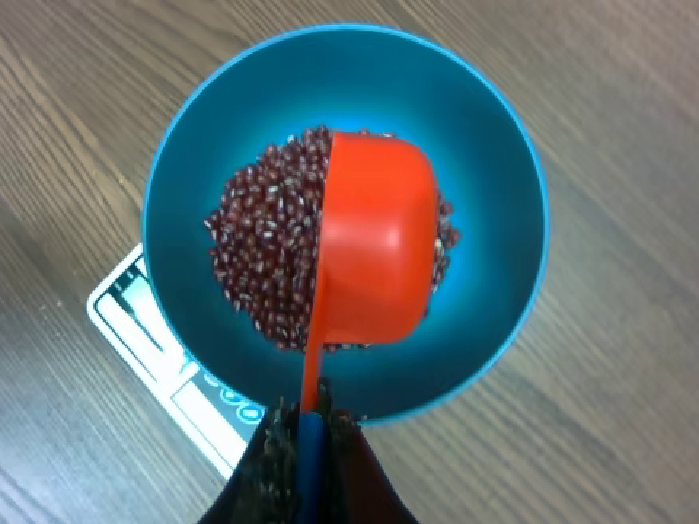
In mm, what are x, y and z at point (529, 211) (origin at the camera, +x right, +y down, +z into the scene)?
(75, -21, 202)

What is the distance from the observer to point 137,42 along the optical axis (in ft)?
1.008

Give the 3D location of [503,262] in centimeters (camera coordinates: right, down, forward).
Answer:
(7.0, 0.0, 21.9)

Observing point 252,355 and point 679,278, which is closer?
point 252,355

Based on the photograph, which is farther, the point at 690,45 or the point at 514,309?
the point at 690,45

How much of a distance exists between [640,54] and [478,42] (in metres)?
0.103

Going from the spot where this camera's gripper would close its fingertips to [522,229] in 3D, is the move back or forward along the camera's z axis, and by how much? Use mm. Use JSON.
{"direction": "forward", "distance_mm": 112}

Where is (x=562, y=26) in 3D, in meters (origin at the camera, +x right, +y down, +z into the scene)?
(0.138, -0.152, 0.311)

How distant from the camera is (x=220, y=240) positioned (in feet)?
0.789

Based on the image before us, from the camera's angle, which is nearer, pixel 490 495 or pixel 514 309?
pixel 514 309

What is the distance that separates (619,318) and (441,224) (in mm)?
135

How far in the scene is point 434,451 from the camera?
28.8 centimetres

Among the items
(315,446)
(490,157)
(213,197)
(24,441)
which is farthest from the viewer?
(24,441)

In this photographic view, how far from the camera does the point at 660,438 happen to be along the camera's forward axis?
0.952ft

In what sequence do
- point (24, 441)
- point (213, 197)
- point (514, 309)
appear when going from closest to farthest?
1. point (514, 309)
2. point (213, 197)
3. point (24, 441)

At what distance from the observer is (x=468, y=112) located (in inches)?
8.49

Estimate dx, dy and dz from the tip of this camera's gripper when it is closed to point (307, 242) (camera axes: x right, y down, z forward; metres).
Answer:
(-0.015, -0.044, 0.143)

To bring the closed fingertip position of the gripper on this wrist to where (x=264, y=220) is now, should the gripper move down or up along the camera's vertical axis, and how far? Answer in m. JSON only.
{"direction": "up", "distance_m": 0.055}

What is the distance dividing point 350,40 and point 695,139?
239mm

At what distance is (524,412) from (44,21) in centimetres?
40.5

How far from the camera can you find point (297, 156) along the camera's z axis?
0.817 feet

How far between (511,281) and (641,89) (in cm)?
19.3

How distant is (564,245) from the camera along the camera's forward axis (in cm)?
29.9

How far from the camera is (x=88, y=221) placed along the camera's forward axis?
0.297 m

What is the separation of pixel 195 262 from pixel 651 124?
0.952ft

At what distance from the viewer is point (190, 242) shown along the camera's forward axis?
0.744ft

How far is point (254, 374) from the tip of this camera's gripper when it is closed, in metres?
0.121
